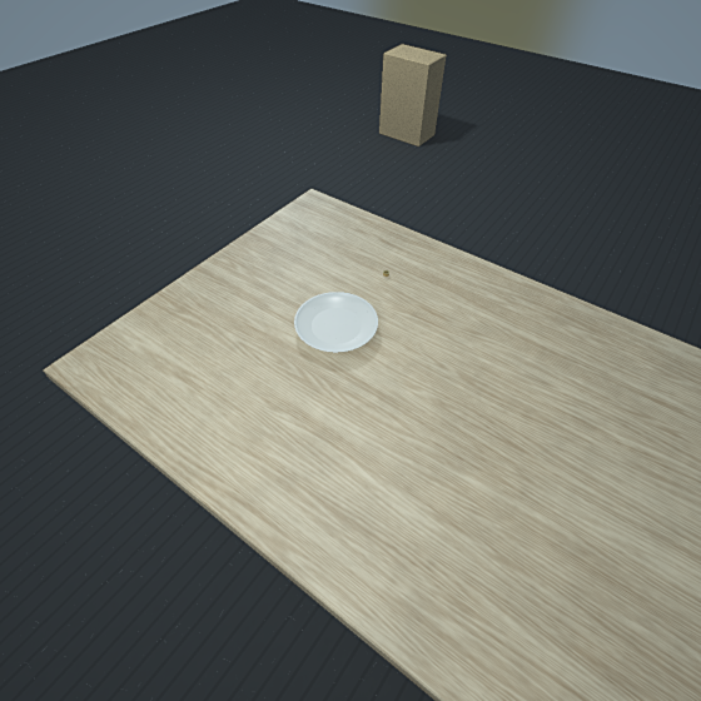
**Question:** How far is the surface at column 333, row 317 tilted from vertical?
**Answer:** Around 90 degrees

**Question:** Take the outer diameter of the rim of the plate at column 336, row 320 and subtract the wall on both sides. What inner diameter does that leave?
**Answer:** Around 0.150 meters

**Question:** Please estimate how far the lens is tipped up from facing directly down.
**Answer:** Around 41 degrees

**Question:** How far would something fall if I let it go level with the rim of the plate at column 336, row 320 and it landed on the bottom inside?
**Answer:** Around 0.014 meters

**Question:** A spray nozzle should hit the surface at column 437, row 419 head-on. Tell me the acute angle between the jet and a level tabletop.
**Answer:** Around 90 degrees

